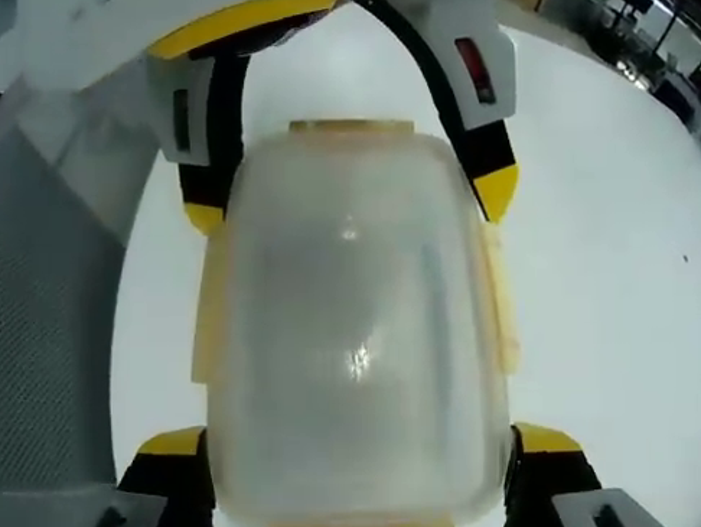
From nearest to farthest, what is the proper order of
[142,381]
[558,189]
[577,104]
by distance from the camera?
[142,381], [558,189], [577,104]

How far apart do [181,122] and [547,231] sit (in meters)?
0.246

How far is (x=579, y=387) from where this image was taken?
0.515 feet

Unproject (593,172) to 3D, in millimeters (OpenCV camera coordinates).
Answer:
(260, -104, 242)

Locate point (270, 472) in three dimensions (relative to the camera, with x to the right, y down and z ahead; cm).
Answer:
(-2.9, 7.5, 8.8)

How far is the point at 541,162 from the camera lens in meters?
0.238

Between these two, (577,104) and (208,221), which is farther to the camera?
(577,104)

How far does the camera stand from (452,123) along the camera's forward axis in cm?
9.4

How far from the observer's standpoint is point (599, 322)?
0.176 metres

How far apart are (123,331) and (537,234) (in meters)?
0.315

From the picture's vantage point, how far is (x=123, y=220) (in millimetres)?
211

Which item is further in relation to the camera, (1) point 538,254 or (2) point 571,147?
(2) point 571,147

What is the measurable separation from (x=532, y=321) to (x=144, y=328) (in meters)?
0.263

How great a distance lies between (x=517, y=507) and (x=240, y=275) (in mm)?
130

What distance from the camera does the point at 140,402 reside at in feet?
0.493

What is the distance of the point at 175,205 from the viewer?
20.9 cm

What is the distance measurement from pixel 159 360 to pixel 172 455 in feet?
0.377

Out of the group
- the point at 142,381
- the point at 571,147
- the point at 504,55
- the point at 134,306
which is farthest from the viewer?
the point at 571,147

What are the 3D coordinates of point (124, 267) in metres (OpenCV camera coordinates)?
(-0.173, 0.000, 0.188)

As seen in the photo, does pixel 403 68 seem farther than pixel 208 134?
Yes

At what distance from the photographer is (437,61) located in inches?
2.84

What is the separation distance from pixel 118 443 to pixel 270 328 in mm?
163

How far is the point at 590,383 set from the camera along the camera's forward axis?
158 millimetres
